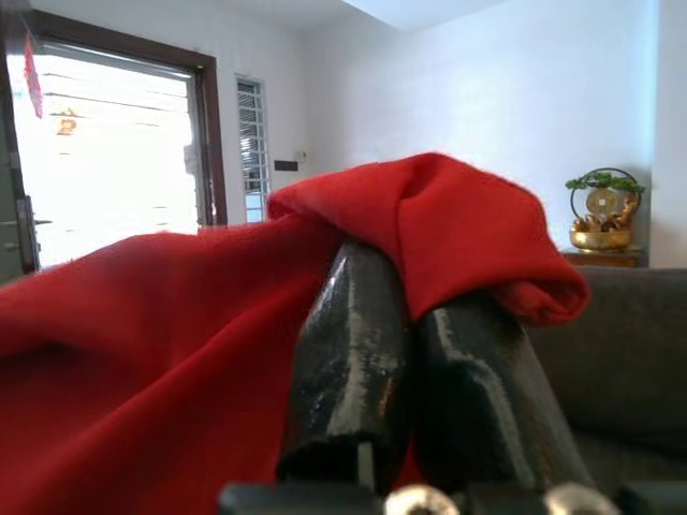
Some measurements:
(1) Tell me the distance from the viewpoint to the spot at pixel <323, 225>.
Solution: It's 0.089 metres away.
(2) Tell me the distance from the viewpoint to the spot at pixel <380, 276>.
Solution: It's 0.063 metres away.
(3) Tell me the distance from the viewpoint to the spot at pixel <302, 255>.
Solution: It's 0.094 metres away.
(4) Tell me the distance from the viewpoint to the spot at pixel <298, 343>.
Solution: It's 0.061 metres away.
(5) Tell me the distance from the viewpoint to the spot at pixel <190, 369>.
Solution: It's 0.086 metres away.
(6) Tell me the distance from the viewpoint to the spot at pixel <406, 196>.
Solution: It's 0.075 metres away.
